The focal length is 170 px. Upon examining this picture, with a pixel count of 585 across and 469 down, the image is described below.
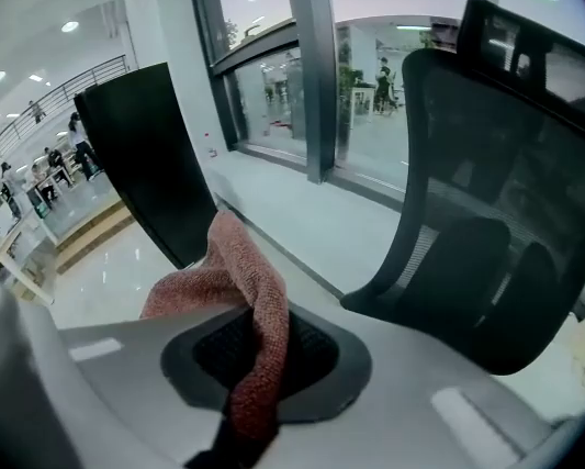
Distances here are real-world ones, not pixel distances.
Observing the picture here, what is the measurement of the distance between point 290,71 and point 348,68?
0.333m

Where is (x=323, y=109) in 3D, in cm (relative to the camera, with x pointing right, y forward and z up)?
(13.2, 53.8, 48.2)

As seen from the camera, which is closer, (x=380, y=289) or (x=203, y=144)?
(x=380, y=289)

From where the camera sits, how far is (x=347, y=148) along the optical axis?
687mm

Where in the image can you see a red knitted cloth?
(247, 278)

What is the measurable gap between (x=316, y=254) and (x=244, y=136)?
117.7 cm

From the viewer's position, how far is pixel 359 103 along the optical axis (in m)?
0.509

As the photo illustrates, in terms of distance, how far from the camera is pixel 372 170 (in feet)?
2.187

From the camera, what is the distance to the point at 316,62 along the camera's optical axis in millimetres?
401

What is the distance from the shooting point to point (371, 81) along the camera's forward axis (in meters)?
0.419

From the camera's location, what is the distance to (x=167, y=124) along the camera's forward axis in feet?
1.560

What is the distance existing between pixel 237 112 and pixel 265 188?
835mm

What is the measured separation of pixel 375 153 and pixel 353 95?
0.250 m

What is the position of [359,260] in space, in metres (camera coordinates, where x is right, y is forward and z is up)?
(0.218, 0.530, -0.088)

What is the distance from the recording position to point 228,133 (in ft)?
3.818

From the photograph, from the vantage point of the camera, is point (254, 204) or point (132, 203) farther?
point (254, 204)

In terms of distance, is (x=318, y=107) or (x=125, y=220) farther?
(x=125, y=220)

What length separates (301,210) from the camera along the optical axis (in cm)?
69.1
